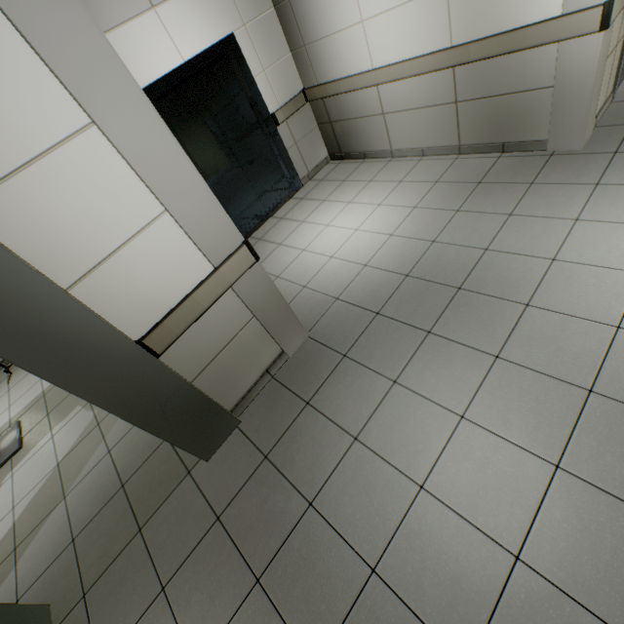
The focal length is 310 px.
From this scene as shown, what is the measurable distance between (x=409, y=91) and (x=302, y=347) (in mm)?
3388

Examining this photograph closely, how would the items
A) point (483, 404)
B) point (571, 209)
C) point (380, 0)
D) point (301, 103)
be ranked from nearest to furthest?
point (483, 404)
point (571, 209)
point (380, 0)
point (301, 103)

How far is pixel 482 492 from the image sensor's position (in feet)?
5.58

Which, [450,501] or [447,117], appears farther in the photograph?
[447,117]

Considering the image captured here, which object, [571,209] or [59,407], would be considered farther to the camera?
[59,407]

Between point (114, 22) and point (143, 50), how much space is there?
0.29 meters

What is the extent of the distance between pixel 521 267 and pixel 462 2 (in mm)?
2564

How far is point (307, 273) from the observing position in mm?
3631

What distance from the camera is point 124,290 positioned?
5.95ft

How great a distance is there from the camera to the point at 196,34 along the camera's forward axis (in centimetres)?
362

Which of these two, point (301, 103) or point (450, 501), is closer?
point (450, 501)

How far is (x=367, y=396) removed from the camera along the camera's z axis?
7.66 feet

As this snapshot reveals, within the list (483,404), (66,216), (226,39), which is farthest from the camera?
(226,39)

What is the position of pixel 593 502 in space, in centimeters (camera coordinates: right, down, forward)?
(136, 92, 151)

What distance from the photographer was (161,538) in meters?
2.27

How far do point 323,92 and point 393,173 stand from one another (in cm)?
159

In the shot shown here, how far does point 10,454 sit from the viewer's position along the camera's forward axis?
3619 millimetres

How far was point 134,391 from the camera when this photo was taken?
1.95 metres

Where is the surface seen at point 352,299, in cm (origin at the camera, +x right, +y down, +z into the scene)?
(40, -12, 306)

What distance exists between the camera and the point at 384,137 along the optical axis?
177 inches

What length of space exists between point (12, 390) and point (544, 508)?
6533 millimetres

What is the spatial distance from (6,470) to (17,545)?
117 cm

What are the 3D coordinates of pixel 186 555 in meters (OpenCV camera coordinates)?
(-0.85, 1.65, 2.12)
